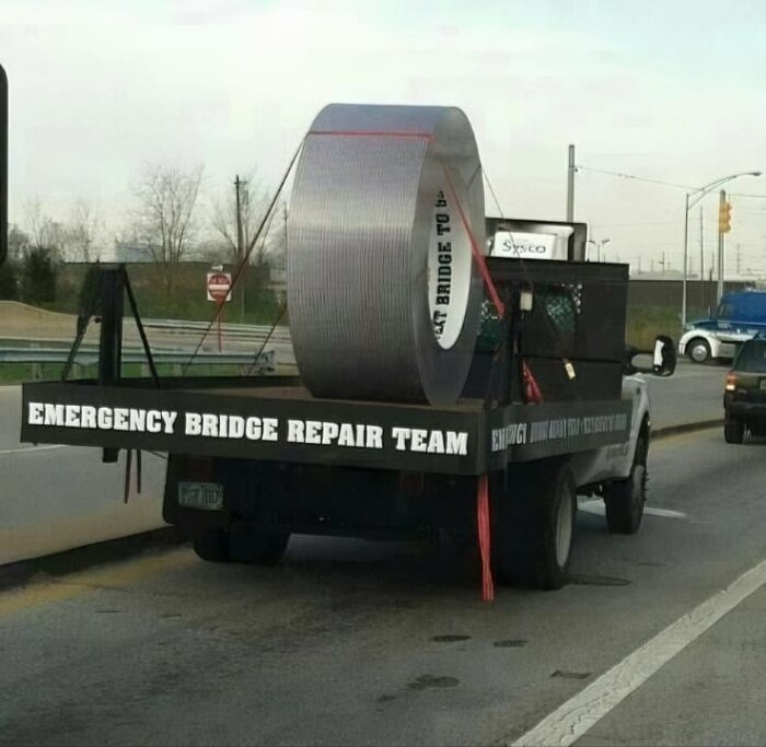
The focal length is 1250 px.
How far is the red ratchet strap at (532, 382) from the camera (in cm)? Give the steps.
Opposite edges: (523, 362), (536, 402)
Actual span ≈ 28.2 cm
Apparent span = √((536 - 523)² + (402 - 362)²) = 42 px
Distance = focal length · actual span / apparent span = 1250 · 28.2 / 42 = 839.3 cm
